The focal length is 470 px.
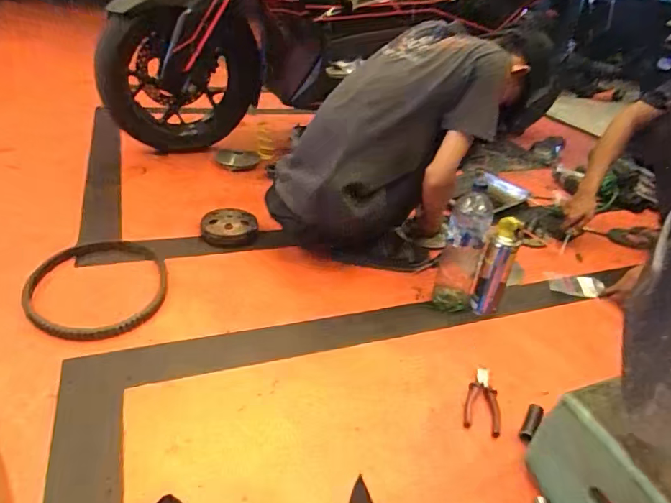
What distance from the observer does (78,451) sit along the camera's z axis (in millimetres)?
734

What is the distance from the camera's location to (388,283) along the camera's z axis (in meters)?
1.191

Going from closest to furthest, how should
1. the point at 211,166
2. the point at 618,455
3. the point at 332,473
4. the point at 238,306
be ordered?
the point at 618,455 < the point at 332,473 < the point at 238,306 < the point at 211,166

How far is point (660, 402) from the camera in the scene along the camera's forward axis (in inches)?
23.68

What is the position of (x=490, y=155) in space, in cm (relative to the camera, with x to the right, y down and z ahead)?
(73.3, -45.5, 222.4)

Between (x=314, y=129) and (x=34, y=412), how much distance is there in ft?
2.745

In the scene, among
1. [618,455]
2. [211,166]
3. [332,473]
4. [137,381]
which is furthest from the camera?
[211,166]

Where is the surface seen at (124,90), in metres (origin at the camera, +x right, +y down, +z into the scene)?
(-0.834, -0.636, 1.859)

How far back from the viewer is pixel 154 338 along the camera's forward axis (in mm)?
946

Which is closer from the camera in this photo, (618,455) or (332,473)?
(618,455)

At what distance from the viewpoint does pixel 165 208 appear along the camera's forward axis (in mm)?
1638

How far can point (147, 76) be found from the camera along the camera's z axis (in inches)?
70.03

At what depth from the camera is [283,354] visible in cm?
96.1

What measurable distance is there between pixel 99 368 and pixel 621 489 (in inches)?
33.94

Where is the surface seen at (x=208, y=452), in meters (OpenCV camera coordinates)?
(-0.202, 0.319, 0.746)

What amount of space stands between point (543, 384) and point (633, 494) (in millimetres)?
364

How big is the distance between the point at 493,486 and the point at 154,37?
165.9 centimetres

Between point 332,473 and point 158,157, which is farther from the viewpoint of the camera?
point 158,157

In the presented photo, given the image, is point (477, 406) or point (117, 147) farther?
point (117, 147)

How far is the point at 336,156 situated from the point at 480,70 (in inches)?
15.11

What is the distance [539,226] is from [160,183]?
1.350m

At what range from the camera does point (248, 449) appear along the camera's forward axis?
0.755m

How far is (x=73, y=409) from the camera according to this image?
2.636ft
